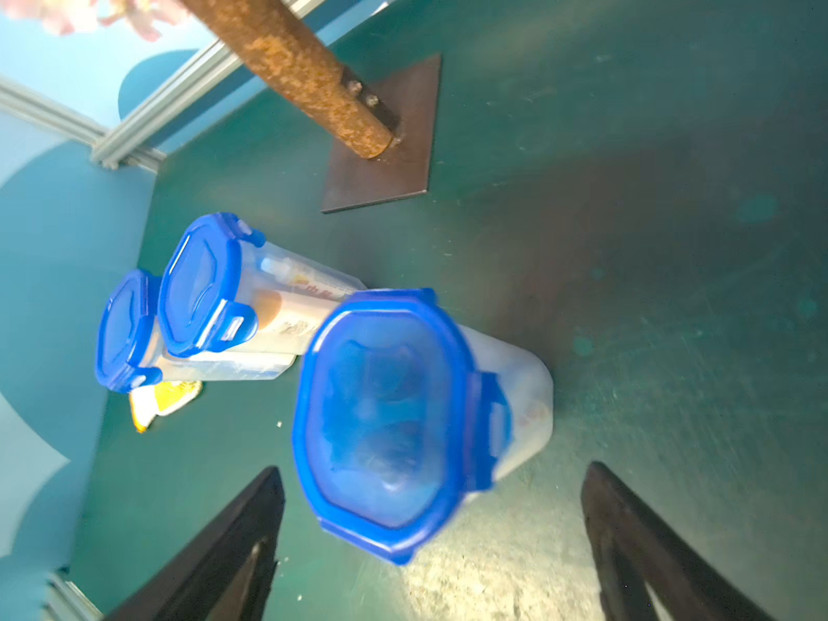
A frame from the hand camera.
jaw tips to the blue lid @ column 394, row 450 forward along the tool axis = 22 millimetres
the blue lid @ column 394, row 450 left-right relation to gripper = left
